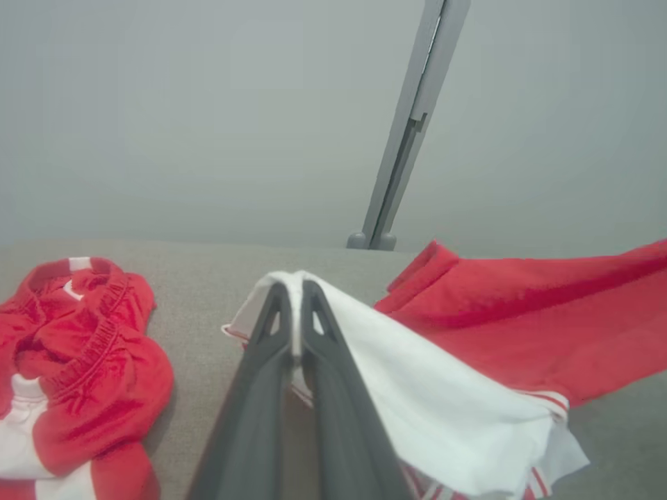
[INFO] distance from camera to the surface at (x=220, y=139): 22 inches
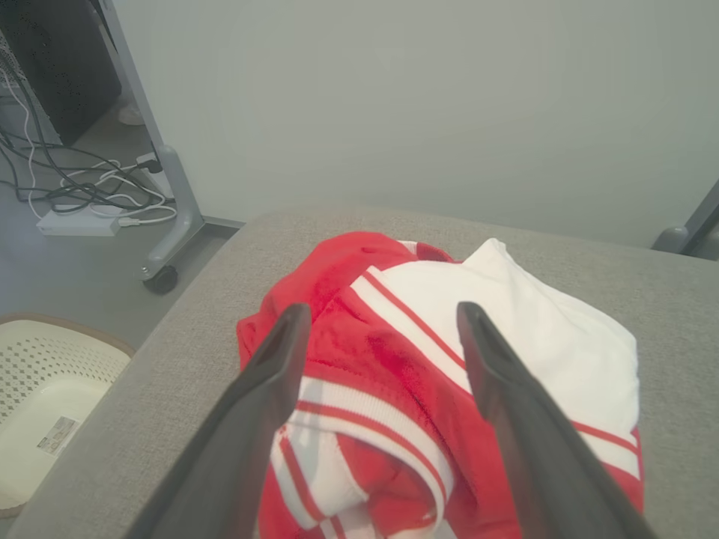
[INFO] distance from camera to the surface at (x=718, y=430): 7 inches
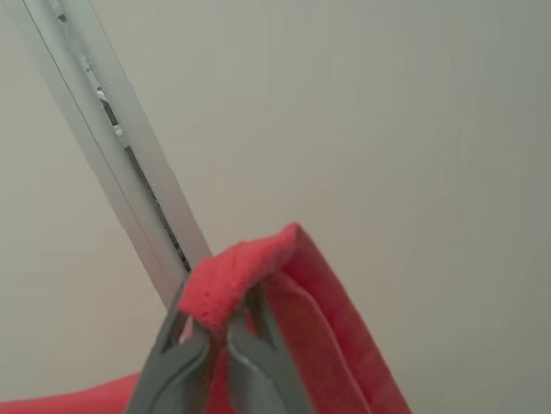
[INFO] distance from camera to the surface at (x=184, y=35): 16 inches
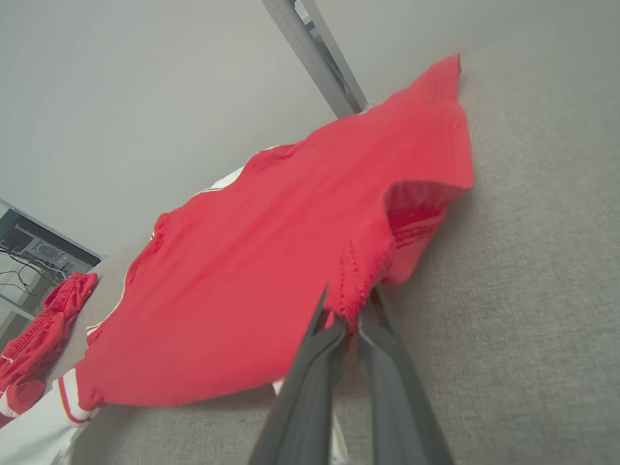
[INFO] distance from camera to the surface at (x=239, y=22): 22 inches
